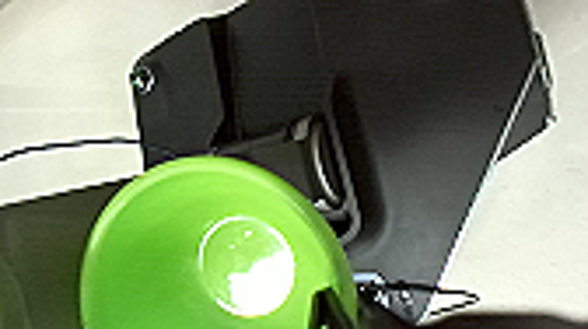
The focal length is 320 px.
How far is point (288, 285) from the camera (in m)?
0.169
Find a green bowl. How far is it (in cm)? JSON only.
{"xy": [215, 253], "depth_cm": 18.1}
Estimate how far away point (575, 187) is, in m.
0.561
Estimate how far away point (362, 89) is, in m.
0.406
